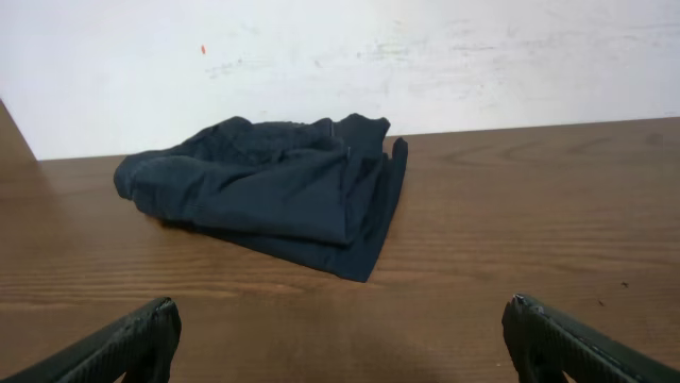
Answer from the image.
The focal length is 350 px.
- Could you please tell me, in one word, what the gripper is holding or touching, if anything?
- Nothing
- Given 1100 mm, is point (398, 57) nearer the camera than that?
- yes
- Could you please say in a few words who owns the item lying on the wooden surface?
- Sorry, the photo can't tell me.
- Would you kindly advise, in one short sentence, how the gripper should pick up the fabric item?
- Please pinch a raised fold gently and lift it slowly to avoid snagging the fabric.
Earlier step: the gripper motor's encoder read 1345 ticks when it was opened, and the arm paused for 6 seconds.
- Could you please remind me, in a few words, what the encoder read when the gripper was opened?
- It read 1345 ticks.
